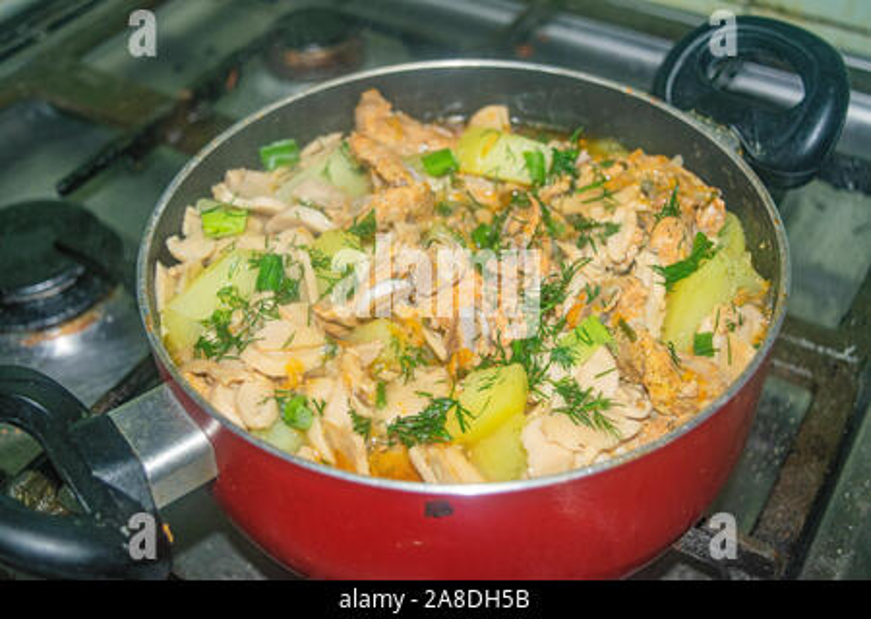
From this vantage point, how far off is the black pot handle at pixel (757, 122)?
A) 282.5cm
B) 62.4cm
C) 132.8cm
B
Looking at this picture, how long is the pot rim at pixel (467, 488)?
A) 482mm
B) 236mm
B
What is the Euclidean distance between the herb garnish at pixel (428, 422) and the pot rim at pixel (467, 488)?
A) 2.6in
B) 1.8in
A
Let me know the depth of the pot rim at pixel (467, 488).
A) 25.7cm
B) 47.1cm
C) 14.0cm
B
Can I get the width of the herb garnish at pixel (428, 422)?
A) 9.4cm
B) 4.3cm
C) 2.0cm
C
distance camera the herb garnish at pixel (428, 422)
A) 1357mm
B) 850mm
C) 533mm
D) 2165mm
C
